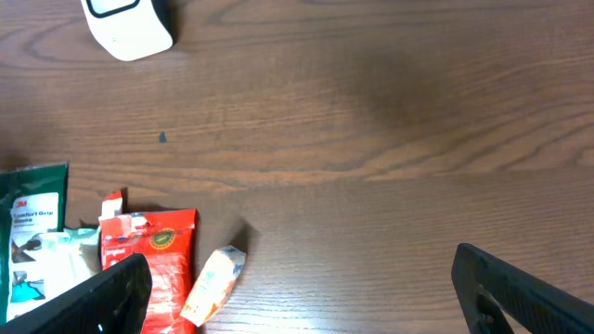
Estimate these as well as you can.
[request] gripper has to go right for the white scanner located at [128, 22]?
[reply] no
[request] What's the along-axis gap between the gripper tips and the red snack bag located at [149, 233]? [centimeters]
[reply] 21.5
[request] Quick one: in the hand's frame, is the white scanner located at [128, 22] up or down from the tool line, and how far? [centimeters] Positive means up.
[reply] 7.9
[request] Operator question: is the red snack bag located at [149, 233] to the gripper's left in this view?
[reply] yes
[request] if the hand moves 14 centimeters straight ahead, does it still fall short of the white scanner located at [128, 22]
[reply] yes
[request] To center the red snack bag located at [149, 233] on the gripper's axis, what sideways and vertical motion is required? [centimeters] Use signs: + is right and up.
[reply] (-17.2, -14.8)
